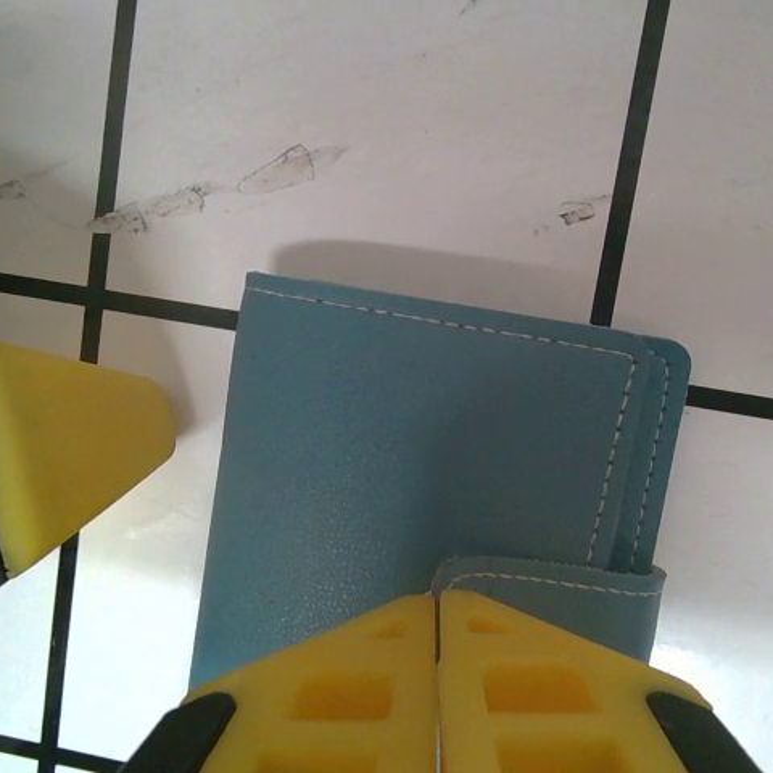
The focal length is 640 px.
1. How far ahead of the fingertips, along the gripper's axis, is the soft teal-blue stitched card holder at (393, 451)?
28mm
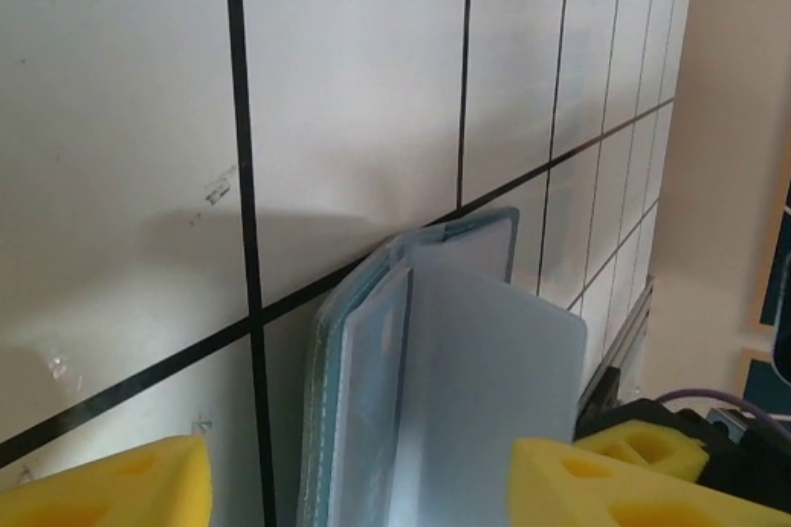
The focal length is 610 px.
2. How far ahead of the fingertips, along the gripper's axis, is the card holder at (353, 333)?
39mm
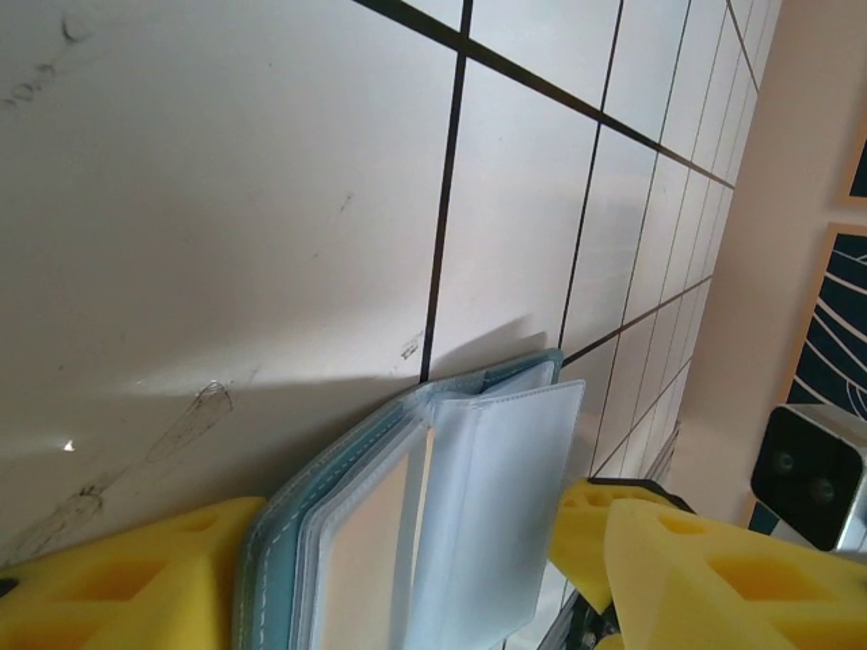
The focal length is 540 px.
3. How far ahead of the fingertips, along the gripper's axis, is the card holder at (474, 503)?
44mm
